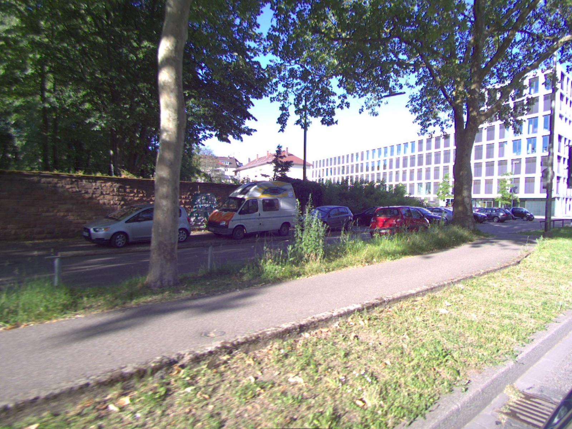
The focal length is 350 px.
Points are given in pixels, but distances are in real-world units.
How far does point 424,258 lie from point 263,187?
33.0 ft

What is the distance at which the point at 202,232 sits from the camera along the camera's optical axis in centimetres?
1787

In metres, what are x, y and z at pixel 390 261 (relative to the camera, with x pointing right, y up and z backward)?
(2.38, -1.04, -8.00)

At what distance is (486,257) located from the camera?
8299mm

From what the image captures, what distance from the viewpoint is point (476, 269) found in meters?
6.85

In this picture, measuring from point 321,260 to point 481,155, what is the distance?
249 ft

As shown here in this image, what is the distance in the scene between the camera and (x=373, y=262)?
310 inches

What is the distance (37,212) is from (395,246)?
43.1 feet

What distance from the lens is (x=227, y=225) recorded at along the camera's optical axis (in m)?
15.8

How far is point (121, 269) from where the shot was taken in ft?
27.5

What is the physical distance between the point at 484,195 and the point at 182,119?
77302mm

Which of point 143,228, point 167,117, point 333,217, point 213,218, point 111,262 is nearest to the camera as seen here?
point 167,117

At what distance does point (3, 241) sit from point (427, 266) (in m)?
14.1

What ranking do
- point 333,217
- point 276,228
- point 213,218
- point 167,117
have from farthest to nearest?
point 333,217
point 276,228
point 213,218
point 167,117

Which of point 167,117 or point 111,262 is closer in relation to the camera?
point 167,117

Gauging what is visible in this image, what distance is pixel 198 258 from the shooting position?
10.1 m

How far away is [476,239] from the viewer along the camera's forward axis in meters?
12.8

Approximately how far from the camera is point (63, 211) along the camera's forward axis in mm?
14341

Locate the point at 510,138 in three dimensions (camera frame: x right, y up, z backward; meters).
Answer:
(42.01, 13.56, -64.65)

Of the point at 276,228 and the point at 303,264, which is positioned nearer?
the point at 303,264

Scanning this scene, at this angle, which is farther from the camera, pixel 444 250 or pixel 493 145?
pixel 493 145

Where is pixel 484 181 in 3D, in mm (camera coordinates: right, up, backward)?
(39749, 6435, -69653)

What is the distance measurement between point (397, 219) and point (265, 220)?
240 inches
